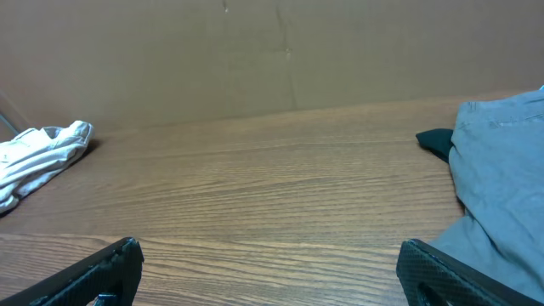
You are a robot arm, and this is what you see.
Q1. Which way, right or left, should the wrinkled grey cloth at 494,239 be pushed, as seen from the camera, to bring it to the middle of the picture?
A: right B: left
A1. B

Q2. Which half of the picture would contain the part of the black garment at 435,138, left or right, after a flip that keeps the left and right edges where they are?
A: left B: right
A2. B

